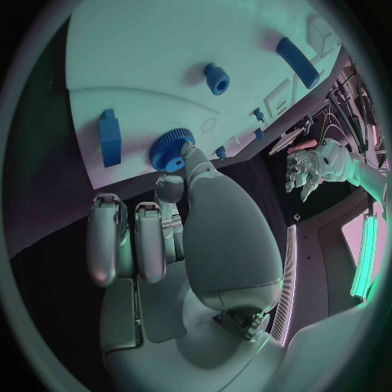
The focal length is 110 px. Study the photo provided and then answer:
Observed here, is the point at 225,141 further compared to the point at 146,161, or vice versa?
the point at 225,141

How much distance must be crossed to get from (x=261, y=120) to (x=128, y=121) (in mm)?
191

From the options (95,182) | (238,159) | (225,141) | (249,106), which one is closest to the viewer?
(95,182)

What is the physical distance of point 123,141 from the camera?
8.3 centimetres

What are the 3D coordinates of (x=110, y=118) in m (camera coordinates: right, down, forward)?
(-0.052, -0.039, 0.051)

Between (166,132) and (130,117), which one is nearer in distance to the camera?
(130,117)

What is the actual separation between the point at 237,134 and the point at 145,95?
0.198 m

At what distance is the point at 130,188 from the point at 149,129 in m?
0.118

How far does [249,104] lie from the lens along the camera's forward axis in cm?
12.5

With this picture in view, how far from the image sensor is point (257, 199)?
131.2 cm

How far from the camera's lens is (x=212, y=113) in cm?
11.7

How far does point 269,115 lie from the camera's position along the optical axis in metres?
0.188

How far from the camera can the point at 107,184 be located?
118 mm

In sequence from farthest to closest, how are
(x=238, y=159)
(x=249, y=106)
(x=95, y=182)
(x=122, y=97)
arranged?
1. (x=238, y=159)
2. (x=249, y=106)
3. (x=95, y=182)
4. (x=122, y=97)

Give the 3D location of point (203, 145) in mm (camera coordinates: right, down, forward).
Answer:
(18, -69, 181)

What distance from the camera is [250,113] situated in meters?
0.154

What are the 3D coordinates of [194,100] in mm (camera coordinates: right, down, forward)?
(1, -59, 73)

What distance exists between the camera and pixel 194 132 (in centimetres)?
13.4

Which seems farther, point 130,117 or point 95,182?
point 95,182

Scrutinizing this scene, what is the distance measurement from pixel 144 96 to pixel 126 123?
0.91 inches

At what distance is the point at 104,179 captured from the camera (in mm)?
107

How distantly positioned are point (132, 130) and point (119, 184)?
88mm

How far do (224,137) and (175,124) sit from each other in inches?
4.75
